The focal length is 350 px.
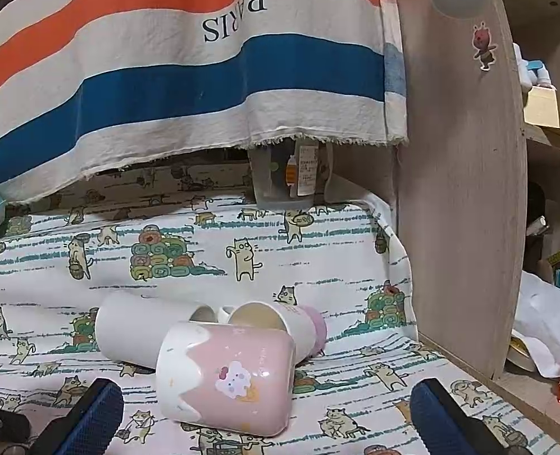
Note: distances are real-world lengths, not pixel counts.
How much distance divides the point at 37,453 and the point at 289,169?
37.2 centimetres

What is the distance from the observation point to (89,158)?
0.331m

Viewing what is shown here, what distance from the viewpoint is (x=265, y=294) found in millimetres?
420

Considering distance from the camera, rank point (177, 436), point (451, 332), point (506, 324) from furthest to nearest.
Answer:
point (451, 332)
point (506, 324)
point (177, 436)

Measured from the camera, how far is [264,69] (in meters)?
0.332

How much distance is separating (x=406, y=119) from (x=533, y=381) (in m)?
0.320

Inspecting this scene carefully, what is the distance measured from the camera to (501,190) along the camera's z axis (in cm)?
27.1

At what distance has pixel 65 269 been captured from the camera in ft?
1.156

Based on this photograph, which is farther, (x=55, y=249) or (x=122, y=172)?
(x=122, y=172)

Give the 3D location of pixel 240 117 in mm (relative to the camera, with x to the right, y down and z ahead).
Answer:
(-45, -130, 389)

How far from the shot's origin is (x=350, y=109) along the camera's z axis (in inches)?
14.17

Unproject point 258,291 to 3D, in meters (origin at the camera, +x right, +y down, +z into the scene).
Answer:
(-0.027, 0.078, 0.417)

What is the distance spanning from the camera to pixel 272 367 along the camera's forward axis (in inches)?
8.42

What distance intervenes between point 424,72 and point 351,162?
0.631 feet

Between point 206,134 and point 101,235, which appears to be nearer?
point 101,235

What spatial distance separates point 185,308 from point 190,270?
8.6cm

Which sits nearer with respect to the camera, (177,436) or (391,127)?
(177,436)

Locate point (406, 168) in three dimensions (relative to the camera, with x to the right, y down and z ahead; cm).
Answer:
(16.1, -7.9, 41.9)

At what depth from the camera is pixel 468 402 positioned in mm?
248

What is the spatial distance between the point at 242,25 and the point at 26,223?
0.406 metres

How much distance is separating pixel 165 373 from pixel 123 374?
0.460 ft

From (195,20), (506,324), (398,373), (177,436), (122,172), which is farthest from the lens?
(122,172)

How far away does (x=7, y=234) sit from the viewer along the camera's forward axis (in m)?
0.402
